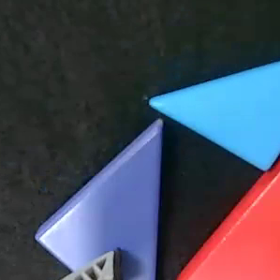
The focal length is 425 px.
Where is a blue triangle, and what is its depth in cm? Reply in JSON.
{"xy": [254, 108], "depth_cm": 10.3}
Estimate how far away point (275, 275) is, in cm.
11.8
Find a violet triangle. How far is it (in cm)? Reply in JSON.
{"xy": [118, 225], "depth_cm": 11.8}
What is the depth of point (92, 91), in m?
0.108
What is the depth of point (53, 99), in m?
0.109
